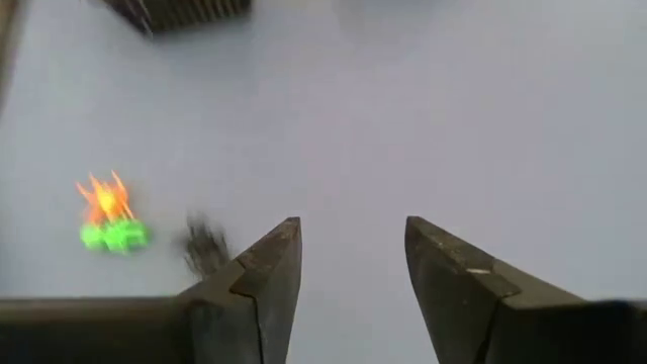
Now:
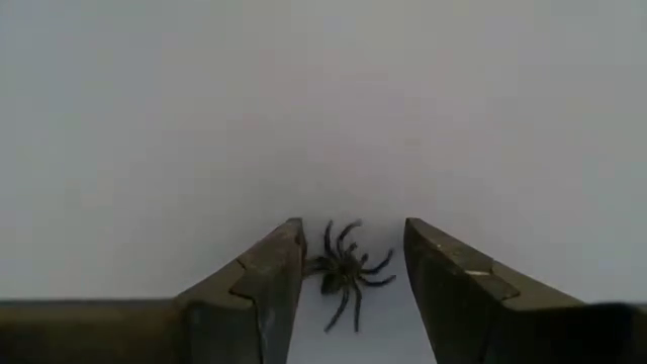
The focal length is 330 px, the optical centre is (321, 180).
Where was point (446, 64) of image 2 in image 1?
[525, 212]
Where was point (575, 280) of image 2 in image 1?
hidden
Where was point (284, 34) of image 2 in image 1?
[444, 185]
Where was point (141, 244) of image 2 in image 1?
[367, 274]
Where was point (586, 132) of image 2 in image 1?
[606, 261]
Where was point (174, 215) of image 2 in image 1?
[384, 263]
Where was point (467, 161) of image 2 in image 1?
[536, 264]
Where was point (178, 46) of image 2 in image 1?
[394, 182]
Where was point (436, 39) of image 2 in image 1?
[520, 199]
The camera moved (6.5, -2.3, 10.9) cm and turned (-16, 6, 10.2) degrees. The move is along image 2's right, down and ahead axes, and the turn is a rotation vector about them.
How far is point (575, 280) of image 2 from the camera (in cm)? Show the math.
In image 1: hidden, so can't triangulate
Depth ~ 10.8 cm
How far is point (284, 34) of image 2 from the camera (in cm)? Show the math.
In image 1: (444, 185)
Lens distortion: small
Corrected for the turn = (444, 185) rotated by (16, -6, -10.2) degrees = (401, 73)
Shift in x = 401 - 284 = 117 px
Pixels from centre = 401 - 321 = 80 px
Depth = (focal length * move right - pixels from centre * move ahead) / shift = (330 * 6.5 - 80 * 10.9) / 117 = (2145 - 872) / 117 = 1273 / 117 = 10.9 cm
